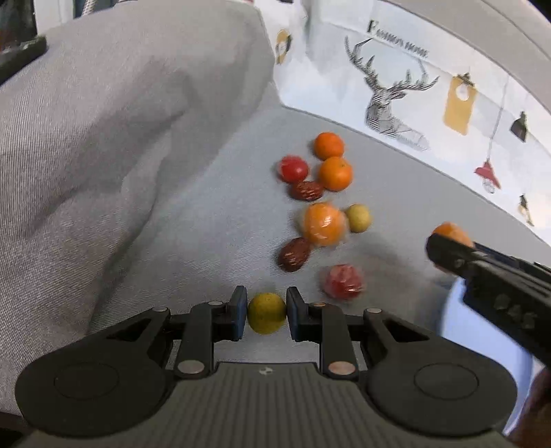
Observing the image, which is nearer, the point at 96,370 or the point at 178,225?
the point at 96,370

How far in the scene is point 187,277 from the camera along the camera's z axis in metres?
0.196

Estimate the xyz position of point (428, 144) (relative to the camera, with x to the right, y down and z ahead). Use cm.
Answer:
(28.0, -15.1, 36.4)

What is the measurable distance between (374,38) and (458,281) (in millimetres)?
424

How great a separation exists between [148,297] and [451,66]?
587 millimetres

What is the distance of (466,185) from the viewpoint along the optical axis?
0.333 metres

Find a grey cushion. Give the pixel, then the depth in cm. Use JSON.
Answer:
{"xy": [103, 138], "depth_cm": 12.0}

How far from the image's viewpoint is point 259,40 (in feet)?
0.822

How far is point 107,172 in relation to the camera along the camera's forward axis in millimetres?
136

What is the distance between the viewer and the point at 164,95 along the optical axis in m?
0.157

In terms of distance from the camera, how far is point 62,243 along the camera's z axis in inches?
4.38

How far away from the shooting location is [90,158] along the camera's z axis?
116 mm

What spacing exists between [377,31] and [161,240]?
1.594 feet

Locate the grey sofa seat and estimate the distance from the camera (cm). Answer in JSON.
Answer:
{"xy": [214, 214], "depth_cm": 23.4}

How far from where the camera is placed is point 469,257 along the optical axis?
0.333 feet

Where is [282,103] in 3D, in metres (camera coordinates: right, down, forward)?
(0.022, -0.192, 0.351)

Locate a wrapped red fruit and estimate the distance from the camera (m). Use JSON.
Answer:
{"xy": [343, 281], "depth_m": 0.189}

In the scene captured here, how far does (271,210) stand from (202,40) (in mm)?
176

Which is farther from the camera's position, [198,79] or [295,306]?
[198,79]

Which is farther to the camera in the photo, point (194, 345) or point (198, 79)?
point (198, 79)

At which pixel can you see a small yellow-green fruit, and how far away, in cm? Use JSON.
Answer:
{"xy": [267, 313], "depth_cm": 12.9}

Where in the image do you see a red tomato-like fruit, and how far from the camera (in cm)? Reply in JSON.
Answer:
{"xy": [293, 169], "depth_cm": 25.4}
